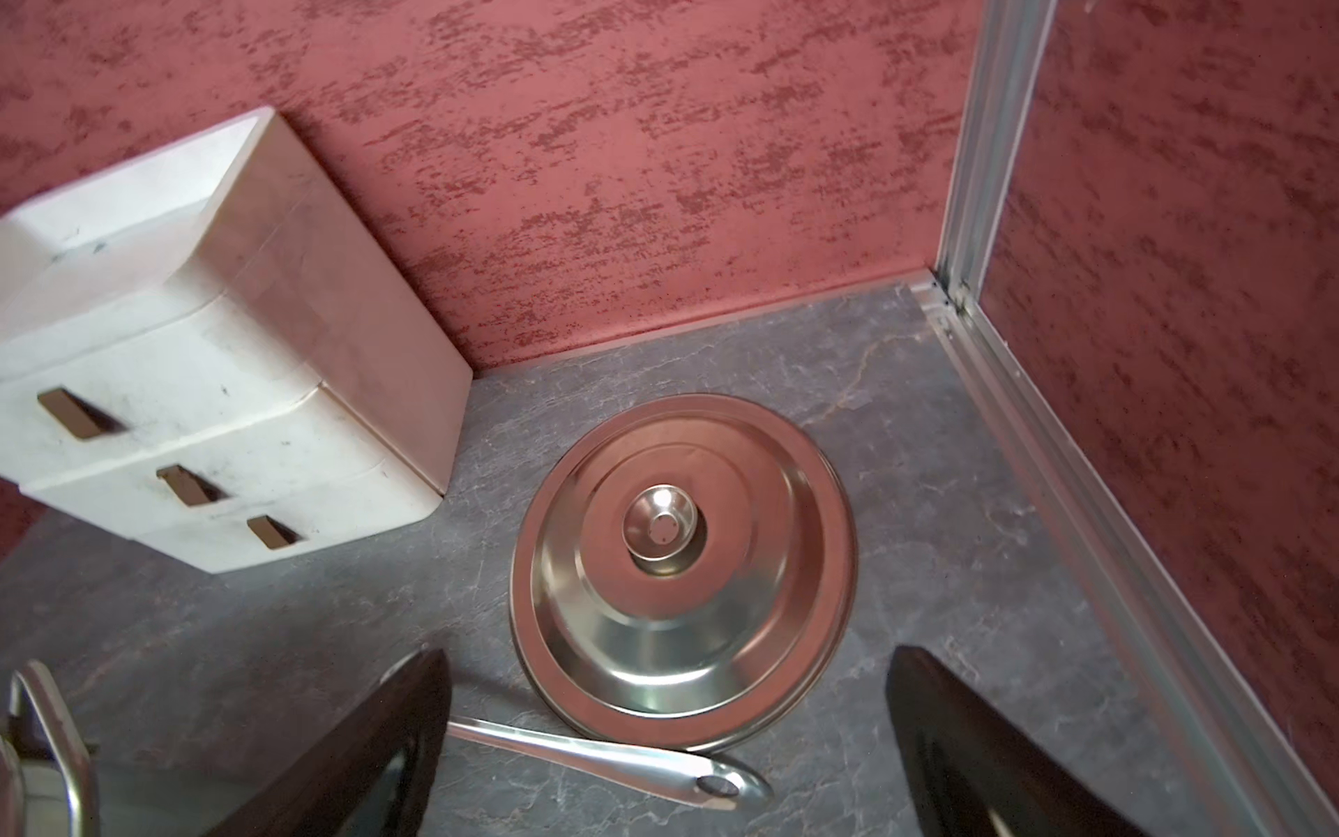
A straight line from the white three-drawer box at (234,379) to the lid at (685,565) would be 32.4cm long.
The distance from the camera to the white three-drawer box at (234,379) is 31.1cm.
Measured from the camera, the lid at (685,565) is 32.8cm away.
